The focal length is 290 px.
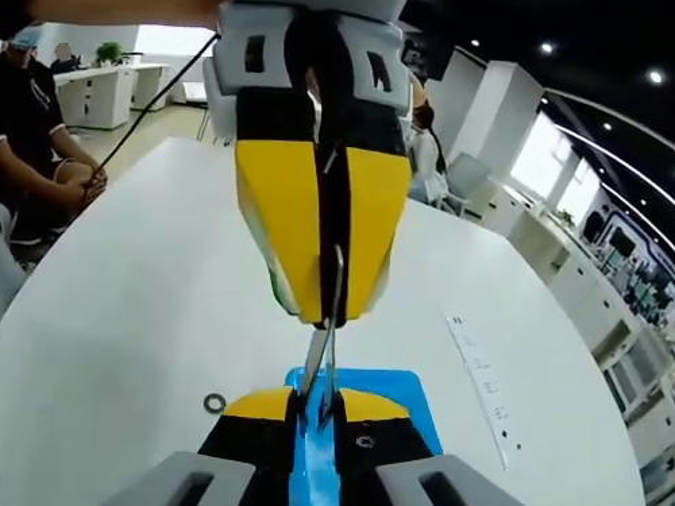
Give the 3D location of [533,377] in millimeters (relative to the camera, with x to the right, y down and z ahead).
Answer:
(346, 210, 375)

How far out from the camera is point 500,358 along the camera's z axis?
1.253 feet

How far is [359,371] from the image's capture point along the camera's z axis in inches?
8.64

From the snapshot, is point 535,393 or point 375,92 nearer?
point 375,92

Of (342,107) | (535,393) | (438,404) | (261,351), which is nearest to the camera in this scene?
(342,107)

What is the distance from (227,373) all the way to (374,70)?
0.25m

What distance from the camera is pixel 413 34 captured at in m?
1.43

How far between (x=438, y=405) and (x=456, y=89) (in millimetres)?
4734

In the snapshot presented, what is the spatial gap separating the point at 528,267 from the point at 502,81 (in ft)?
12.19

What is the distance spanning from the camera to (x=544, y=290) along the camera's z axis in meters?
0.72

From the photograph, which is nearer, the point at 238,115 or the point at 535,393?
the point at 238,115

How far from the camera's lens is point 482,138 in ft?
11.24

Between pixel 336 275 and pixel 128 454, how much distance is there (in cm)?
21.4

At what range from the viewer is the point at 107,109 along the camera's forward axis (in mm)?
2044

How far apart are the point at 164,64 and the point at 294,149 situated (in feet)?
14.47

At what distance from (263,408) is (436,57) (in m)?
1.92

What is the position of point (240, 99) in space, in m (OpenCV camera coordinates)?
(-0.027, -0.045, 0.071)

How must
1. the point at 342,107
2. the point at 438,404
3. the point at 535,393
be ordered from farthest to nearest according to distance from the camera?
1. the point at 535,393
2. the point at 438,404
3. the point at 342,107

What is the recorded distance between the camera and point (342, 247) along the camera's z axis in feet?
0.26

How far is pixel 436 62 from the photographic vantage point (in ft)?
4.57

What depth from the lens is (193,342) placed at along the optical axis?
0.23 m

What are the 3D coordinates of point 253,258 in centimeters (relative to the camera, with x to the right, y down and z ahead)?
(-10.9, 0.7, 36.0)

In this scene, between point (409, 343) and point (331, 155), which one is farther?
point (409, 343)
